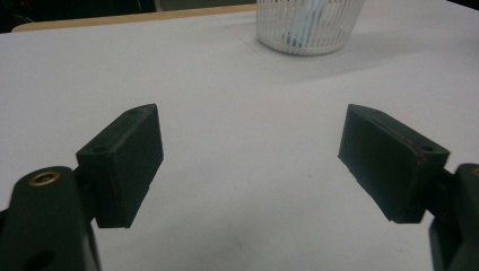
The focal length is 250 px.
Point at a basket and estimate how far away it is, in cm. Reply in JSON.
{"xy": [308, 26], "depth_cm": 27.0}
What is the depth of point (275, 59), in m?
0.29
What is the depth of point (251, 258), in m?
0.12
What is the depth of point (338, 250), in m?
0.13
